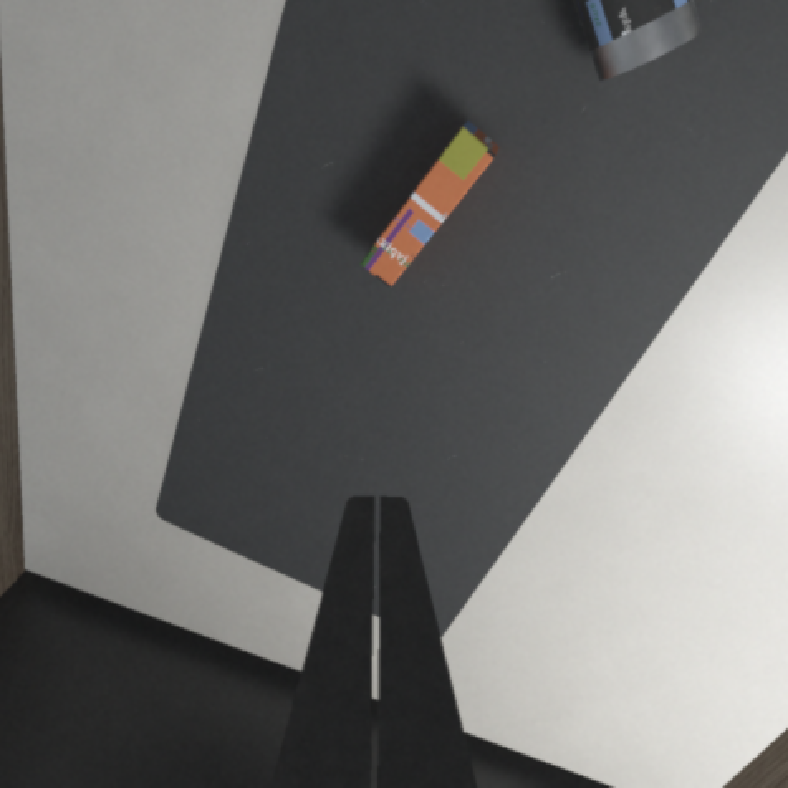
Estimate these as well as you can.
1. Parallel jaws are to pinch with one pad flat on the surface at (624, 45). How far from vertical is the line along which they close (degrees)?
26 degrees
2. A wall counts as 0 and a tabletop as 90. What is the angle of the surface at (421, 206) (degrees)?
90 degrees
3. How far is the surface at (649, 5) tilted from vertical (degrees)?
82 degrees
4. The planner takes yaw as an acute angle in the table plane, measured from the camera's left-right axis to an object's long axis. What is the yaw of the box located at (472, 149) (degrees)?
54 degrees
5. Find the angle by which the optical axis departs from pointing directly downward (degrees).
31 degrees
